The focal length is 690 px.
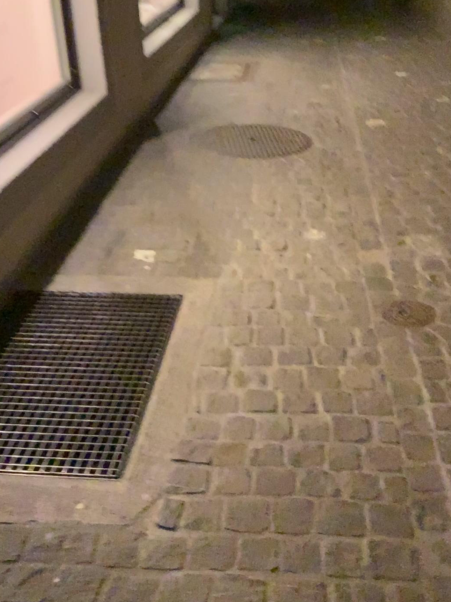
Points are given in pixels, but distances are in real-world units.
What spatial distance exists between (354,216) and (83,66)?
69.2 inches

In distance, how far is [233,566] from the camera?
5.10ft

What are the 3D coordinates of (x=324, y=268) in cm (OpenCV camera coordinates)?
(39, -12, 268)

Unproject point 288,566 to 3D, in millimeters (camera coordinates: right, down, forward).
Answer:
(138, 572, 1546)

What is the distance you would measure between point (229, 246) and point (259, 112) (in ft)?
6.21

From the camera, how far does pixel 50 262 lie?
2.80m

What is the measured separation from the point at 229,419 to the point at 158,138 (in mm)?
2477

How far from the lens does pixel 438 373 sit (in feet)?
6.86

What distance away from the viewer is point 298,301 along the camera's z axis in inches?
97.7

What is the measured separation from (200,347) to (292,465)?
1.93 feet

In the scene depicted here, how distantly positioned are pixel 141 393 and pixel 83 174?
5.54ft

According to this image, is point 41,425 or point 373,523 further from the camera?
point 41,425

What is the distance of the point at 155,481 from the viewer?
179 centimetres

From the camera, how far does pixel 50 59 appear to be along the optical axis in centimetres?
372

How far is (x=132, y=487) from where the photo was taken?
1775 mm

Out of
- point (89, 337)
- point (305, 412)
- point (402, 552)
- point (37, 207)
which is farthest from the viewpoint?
point (37, 207)

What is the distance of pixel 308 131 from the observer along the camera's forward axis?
4108mm

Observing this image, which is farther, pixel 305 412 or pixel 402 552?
pixel 305 412

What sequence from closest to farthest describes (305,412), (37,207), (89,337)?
(305,412)
(89,337)
(37,207)

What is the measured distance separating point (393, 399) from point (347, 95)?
3.24 metres

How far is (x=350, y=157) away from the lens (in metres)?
3.71

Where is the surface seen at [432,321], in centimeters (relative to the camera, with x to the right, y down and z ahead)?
(70, 7, 233)

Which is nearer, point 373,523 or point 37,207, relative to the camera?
point 373,523
